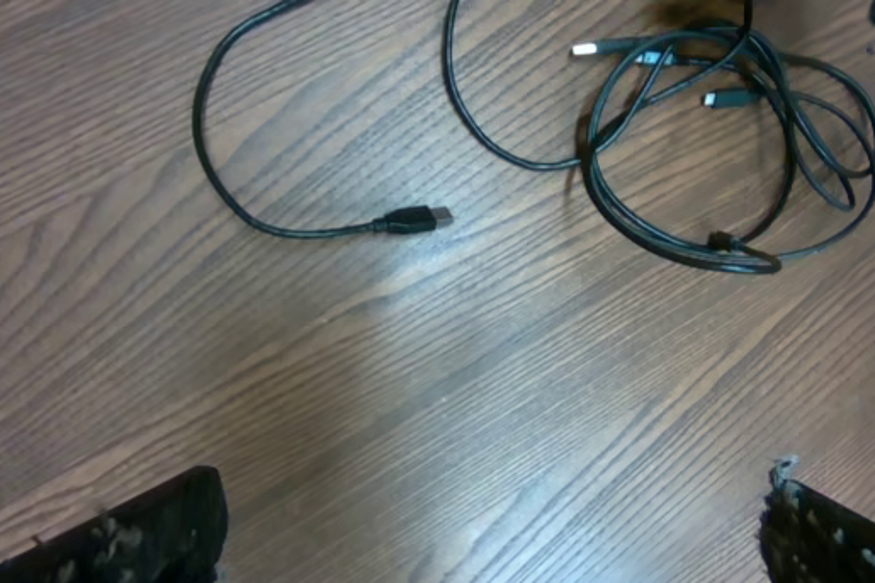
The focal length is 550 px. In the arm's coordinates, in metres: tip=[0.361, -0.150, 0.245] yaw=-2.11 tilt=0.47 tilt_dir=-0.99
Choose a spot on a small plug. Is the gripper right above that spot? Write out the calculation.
Small plug: at (415, 220)
Where the gripper would land: (411, 344)
Error right in the image ≈ 0.001 m
Error up in the image ≈ 0.075 m
Image right, in the arm's axes = (cos(yaw), sin(yaw)) = (cos(-2.11), sin(-2.11)) = (-0.513, -0.858)
Image up, in the arm's axes = (-sin(yaw), cos(yaw)) = (0.858, -0.513)
Move = error right · image right + error up · image up = 0.001 · (-0.513, -0.858) + 0.075 · (0.858, -0.513) = (0.064, -0.039) m
New position = tip + move = (0.361, -0.150) + (0.064, -0.039) = (0.425, -0.189) m
Length of the move = √(0.064² + (-0.039)²) = 0.075 m
Lined up (within 0.02 m)? 0.075 ≥ 0.02, so no
